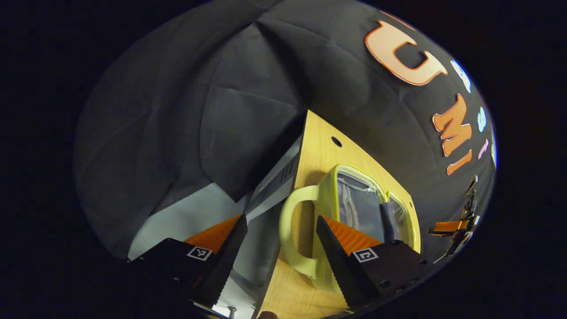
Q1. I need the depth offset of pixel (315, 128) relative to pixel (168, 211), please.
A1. I'd say -0.154 m.

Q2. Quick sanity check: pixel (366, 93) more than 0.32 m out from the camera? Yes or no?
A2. Yes

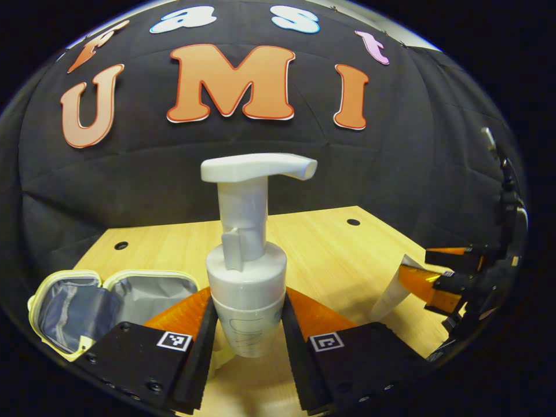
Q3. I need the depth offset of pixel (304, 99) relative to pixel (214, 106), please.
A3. I'd say 0.072 m.

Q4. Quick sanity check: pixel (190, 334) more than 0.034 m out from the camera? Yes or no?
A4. Yes

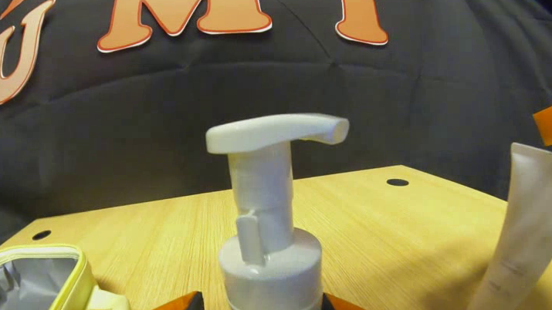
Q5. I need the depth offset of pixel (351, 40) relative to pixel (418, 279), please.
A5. I'd say 0.351 m.

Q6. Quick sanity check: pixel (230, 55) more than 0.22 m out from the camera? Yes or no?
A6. Yes

